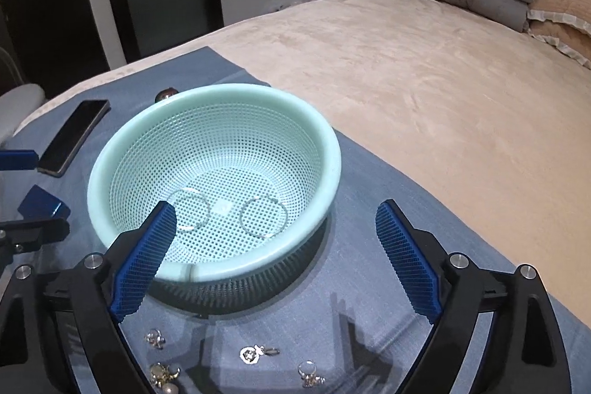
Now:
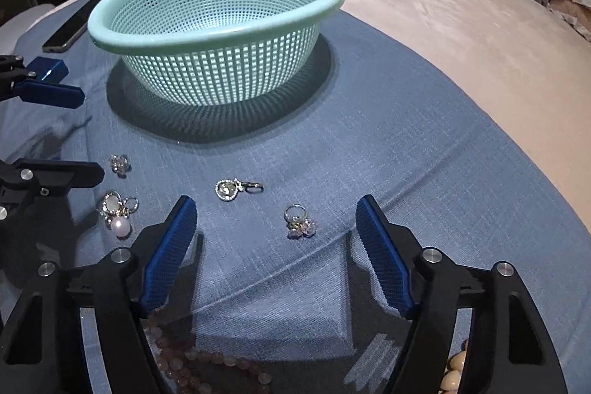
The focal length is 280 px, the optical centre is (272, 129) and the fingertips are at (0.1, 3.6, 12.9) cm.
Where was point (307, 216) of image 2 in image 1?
[316, 371]
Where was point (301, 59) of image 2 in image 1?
[301, 233]
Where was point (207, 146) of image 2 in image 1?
[226, 317]
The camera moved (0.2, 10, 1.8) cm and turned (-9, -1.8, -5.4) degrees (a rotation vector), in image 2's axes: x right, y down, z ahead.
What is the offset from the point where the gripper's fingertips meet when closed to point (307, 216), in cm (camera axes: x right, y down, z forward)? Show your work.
Match in image 1: (316, 371)
Lens distortion: too large to triangulate
Estimated depth ≈ 14.6 cm
Right of the camera ≈ 1.9 cm
Down from the camera ≈ 4.8 cm
From the fingertips = (right, down, depth) − fingertips = (1.9, 4.8, 14.6) − (0.1, 3.6, 12.9) = (1.8, 1.2, 1.7) cm
Between the fingers? maybe
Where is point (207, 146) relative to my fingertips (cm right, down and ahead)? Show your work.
Match in image 1: (226, 317)
Lens distortion: too large to triangulate
Estimated depth ≈ 17.9 cm
Right of the camera ≈ -4.3 cm
Down from the camera ≈ 1.2 cm
From the fingertips = (right, down, depth) − fingertips = (-4.3, 1.2, 17.9) − (0.1, 3.6, 12.9) = (-4.4, -2.4, 5.0) cm
Between the fingers? no
